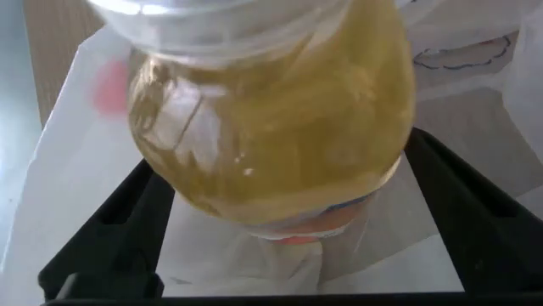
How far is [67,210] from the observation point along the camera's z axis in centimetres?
19.3

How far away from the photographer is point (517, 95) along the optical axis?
15.4 cm

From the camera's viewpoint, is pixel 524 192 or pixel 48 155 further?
pixel 48 155

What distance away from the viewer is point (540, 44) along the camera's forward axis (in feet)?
0.49

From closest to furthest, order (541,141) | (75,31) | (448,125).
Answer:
(541,141) < (448,125) < (75,31)

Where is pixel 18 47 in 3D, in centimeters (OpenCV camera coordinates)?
(-25.5, -10.5, 27.7)

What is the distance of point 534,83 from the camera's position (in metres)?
0.15

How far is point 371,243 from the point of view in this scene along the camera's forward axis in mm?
154

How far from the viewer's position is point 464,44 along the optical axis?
0.18 m

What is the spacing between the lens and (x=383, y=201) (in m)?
0.16

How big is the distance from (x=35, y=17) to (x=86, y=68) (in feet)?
0.39

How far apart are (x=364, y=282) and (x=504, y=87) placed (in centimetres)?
14.2

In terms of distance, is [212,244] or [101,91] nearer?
[212,244]

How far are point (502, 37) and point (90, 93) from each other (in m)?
0.31

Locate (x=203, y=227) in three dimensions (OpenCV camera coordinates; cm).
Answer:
(-3.8, 4.3, 15.6)

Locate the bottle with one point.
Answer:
(271,127)

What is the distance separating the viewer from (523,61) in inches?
6.21

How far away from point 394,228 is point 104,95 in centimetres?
24.3
